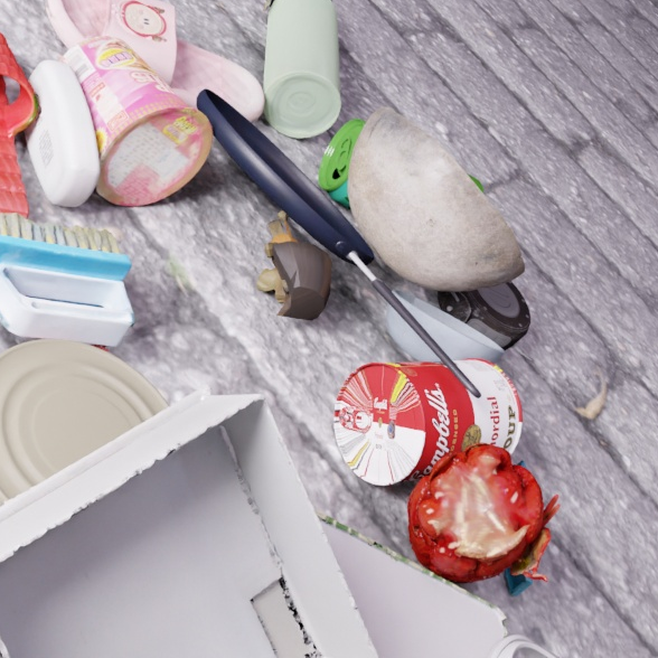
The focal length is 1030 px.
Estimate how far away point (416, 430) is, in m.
0.716
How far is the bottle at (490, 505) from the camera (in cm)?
68.0
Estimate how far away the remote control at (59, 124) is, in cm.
74.4
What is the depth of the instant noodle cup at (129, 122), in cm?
78.9
